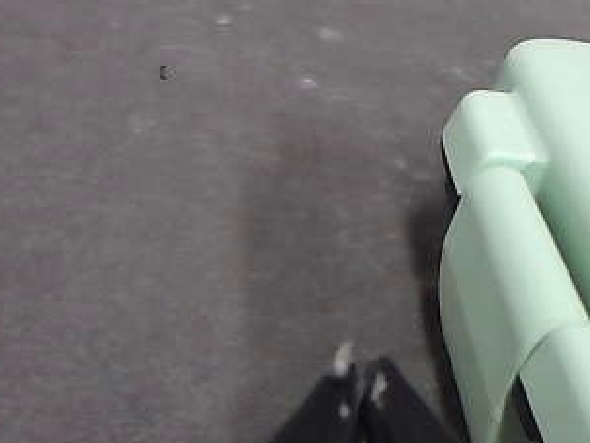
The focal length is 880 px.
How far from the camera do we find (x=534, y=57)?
1.055 ft

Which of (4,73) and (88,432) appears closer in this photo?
(88,432)

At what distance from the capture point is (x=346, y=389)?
0.363 feet

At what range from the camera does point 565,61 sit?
322 mm

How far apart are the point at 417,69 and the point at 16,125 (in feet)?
0.753

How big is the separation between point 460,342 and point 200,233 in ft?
0.386

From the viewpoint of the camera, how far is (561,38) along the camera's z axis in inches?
23.39

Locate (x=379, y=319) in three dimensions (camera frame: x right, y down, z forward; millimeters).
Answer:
(31, 36, 325)

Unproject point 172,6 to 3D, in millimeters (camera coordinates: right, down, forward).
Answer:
(-72, -127, 524)

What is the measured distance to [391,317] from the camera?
12.83 inches

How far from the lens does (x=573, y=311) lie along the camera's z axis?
0.225m

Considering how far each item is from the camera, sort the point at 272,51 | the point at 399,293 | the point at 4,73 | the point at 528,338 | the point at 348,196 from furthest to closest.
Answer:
the point at 272,51 → the point at 4,73 → the point at 348,196 → the point at 399,293 → the point at 528,338

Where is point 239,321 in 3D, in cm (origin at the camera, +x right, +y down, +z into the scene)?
(-1.9, 3.5, 31.3)

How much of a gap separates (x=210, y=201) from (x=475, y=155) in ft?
0.411

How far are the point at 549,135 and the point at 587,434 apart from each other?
0.393 ft

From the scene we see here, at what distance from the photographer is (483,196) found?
0.272 metres

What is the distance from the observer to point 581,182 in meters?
0.260

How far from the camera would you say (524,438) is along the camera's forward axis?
234mm

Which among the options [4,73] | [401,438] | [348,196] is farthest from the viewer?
[4,73]

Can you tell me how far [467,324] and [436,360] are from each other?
4.6cm

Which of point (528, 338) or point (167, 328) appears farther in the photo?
point (167, 328)

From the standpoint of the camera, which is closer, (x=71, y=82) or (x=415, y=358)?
(x=415, y=358)

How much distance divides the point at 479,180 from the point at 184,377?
11.3 centimetres
